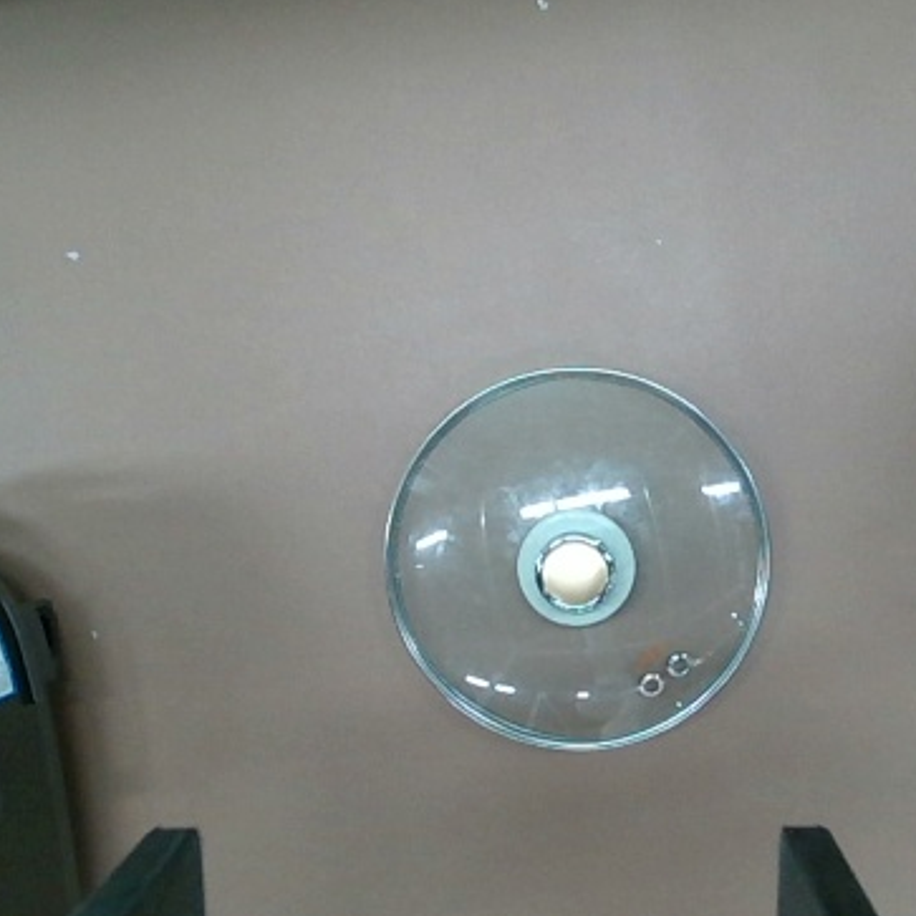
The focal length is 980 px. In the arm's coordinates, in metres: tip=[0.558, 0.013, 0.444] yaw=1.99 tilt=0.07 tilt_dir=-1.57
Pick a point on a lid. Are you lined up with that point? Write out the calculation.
Lid: at (579, 551)
Spot straight below the gripper: (582, 547)
Error right in the image ≈ -0.002 m
Error up in the image ≈ -0.001 m
Image right, in the arm's axes = (cos(yaw), sin(yaw)) = (cos(1.99), sin(1.99)) = (-0.407, 0.913)
Image up, in the arm's axes = (-sin(yaw), cos(yaw)) = (-0.913, -0.407)
Move = error right * image right + error up * image up = -0.002 * (-0.407, 0.913) + (-0.001) * (-0.913, -0.407) = (0.002, -0.001) m
Target = tip + move = (0.558, 0.013) + (0.002, -0.001) = (0.560, 0.012) m
Distance to move = sqrt(0.002^2 + (-0.001)^2) = 0.002 m
Lined up (within 0.02 m)? 0.002 < 0.02, so yes
